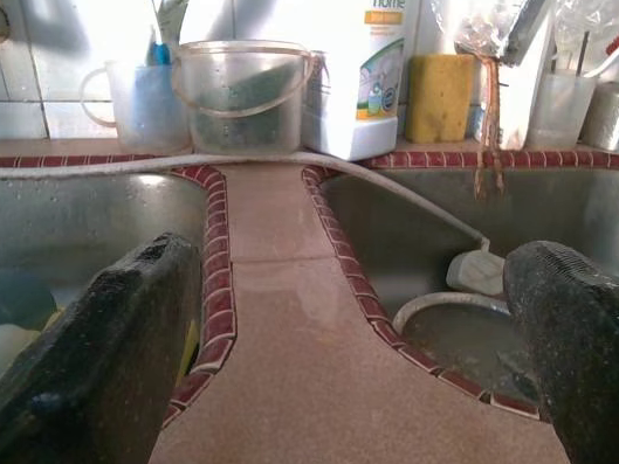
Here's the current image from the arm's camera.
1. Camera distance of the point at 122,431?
About 6.4 cm.
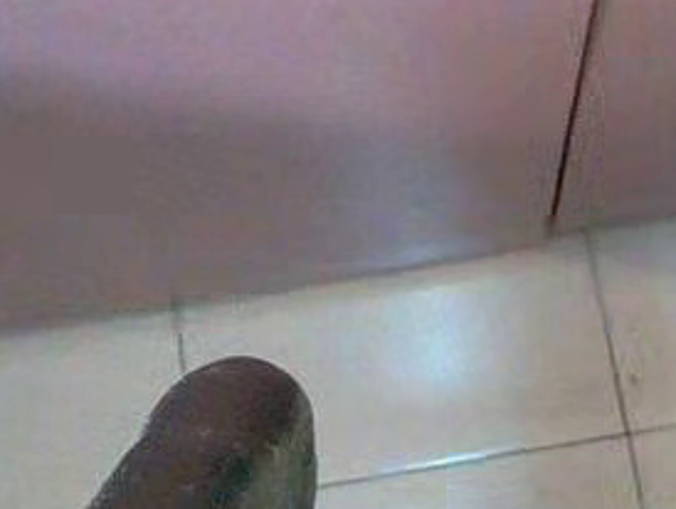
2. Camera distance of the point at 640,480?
About 62.4 cm.
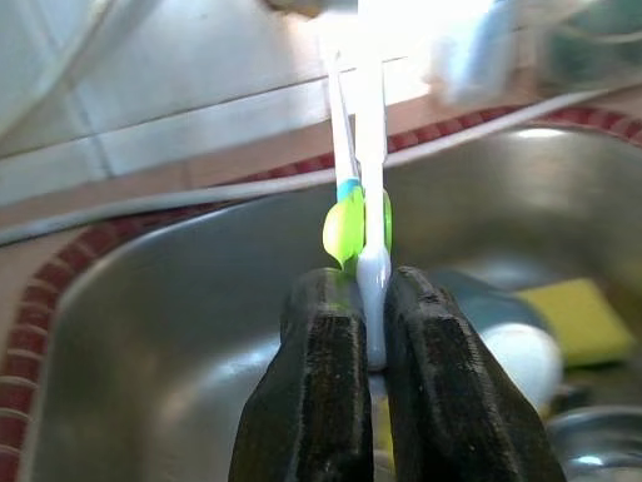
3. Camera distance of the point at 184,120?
About 38.8 cm.
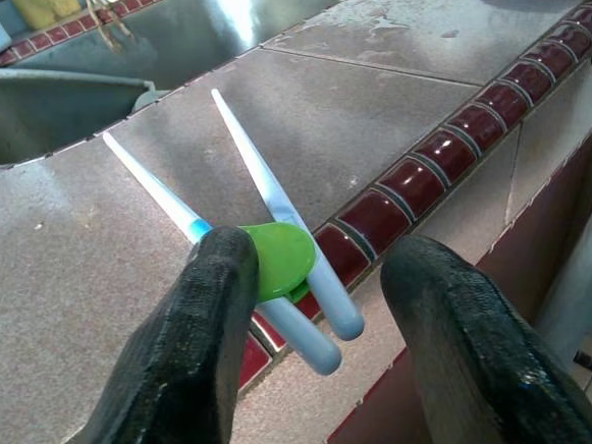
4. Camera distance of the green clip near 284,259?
About 11.0 cm.
